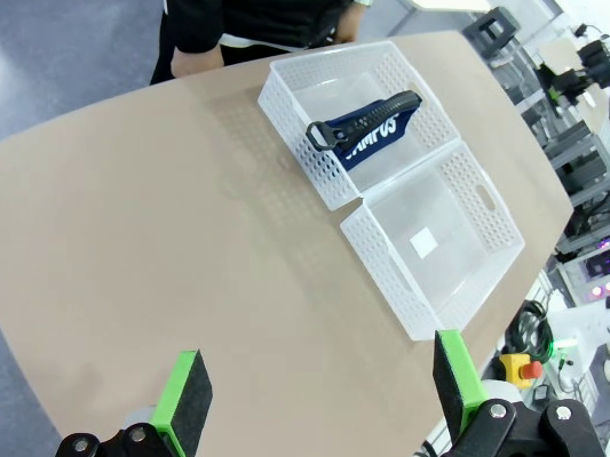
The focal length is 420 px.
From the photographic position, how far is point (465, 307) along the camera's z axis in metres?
0.56

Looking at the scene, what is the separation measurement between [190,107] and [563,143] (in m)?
2.92

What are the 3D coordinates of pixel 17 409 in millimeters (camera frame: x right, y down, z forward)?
(-860, 548, 951)

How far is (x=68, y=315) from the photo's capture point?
14.16 inches

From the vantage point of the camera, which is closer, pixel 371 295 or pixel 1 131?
pixel 371 295

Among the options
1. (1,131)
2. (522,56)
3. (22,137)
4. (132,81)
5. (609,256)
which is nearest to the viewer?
(22,137)

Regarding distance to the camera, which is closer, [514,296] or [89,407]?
[89,407]

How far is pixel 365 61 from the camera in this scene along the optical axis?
667mm

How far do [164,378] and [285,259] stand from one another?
0.668 feet

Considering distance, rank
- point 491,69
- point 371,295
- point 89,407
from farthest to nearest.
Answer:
1. point 491,69
2. point 371,295
3. point 89,407

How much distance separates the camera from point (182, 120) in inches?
19.87

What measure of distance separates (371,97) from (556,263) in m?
2.39

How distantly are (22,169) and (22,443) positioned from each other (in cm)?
103.6

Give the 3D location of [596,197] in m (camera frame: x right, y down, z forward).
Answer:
(1.920, -0.210, 2.253)

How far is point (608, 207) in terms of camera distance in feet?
7.31

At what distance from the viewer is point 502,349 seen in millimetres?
822

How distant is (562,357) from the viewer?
34.43 inches

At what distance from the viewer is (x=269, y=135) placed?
0.56 m

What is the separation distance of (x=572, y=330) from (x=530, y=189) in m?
0.37

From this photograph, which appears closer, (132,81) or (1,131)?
(1,131)

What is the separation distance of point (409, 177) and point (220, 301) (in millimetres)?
339

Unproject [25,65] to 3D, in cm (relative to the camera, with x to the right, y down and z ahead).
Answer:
(-112.3, -66.8, 132.0)

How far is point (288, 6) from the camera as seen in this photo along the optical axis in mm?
634
